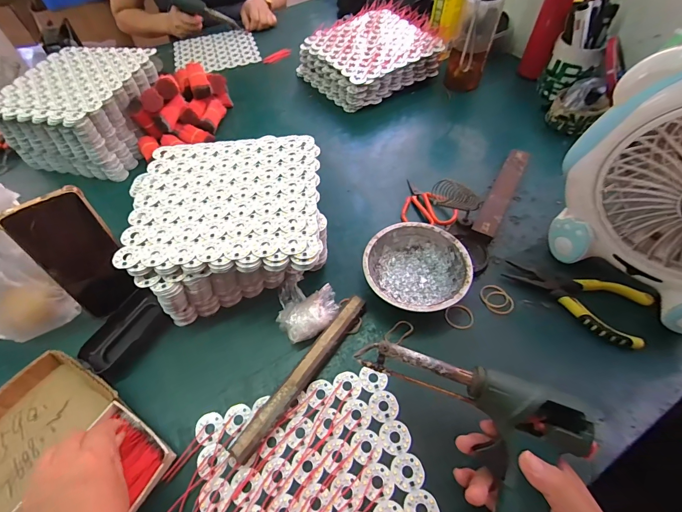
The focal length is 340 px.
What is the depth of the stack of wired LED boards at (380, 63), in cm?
72.3
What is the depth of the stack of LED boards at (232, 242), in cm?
46.0
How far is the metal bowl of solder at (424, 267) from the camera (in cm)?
43.3
